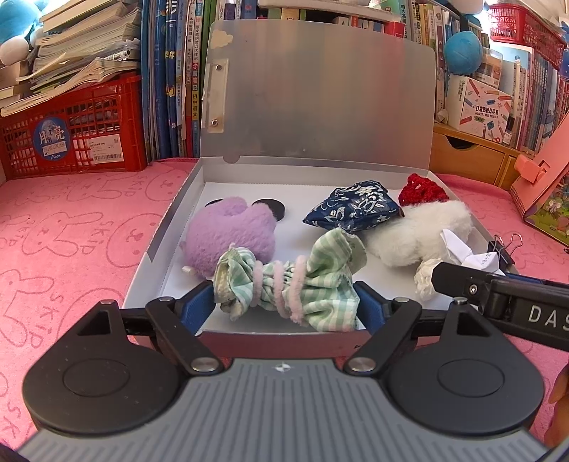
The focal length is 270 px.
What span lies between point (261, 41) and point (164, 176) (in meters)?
0.219

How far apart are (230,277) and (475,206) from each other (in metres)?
0.383

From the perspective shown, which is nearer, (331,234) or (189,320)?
(189,320)

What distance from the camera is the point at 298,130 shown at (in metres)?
0.329

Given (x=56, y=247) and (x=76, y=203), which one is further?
(x=76, y=203)

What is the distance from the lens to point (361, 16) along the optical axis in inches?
11.02

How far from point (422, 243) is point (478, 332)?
122mm

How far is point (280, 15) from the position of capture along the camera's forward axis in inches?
11.20

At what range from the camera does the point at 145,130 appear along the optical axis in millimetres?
325

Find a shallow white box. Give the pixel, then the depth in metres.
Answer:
(171, 227), 0.201 metres

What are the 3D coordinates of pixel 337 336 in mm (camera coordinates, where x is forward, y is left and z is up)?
(121, -26, -56)

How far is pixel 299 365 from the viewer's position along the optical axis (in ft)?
0.197

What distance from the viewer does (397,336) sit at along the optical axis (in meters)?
0.072

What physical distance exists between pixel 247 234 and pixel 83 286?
0.146 m

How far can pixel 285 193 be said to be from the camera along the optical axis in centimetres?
29.9

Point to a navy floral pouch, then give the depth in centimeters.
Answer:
(352, 210), 21.4 centimeters

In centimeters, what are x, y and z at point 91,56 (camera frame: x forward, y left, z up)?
(21.6, 24.2, 20.9)

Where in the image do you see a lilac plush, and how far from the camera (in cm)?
[228,238], 17.2 cm

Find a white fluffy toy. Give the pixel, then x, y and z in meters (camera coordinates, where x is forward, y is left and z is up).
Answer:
(420,235), at (0.186, -0.104, -0.009)

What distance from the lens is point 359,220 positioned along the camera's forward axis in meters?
0.210

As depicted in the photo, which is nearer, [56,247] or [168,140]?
[56,247]
